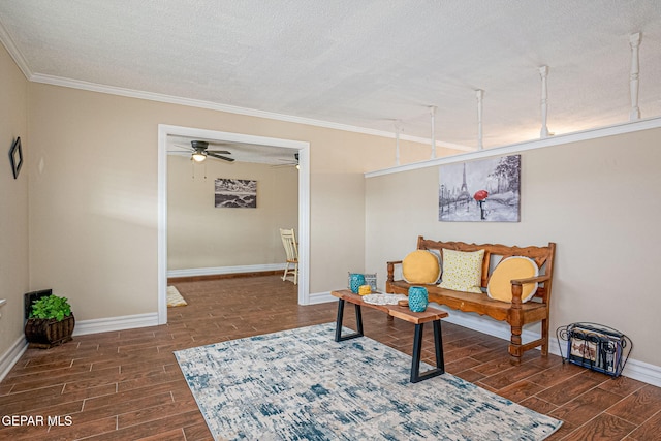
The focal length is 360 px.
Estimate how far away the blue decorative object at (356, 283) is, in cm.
347.5
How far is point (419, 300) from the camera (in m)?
2.789
